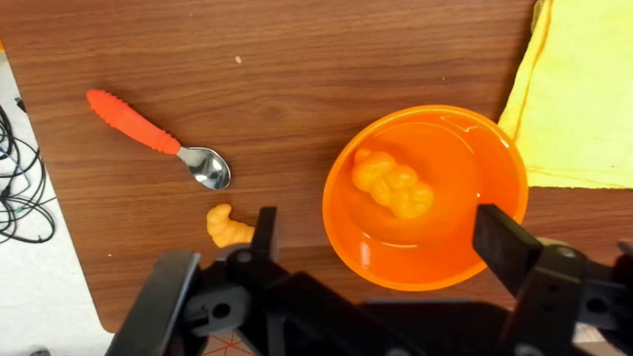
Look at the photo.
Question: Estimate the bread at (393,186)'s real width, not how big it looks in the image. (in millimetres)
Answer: 41 millimetres.

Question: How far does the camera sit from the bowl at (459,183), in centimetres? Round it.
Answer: 33 centimetres.

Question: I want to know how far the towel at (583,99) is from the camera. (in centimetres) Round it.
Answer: 30 centimetres.

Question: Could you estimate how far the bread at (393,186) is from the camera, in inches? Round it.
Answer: 12 inches.

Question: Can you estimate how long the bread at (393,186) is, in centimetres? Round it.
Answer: 8 centimetres.

